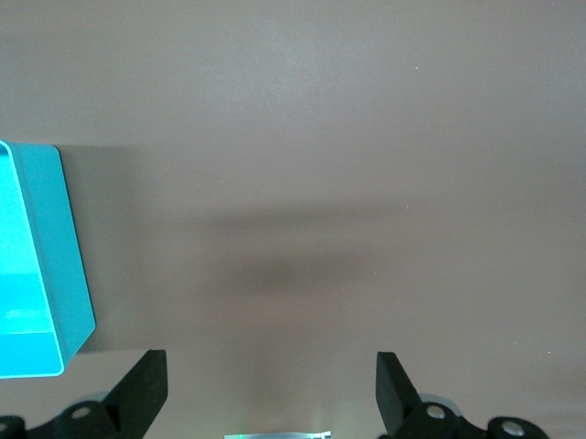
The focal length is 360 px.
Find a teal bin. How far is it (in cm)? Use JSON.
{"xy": [64, 315], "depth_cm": 49.6}
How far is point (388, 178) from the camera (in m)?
0.525
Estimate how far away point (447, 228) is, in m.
0.547
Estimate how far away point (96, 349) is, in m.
0.601
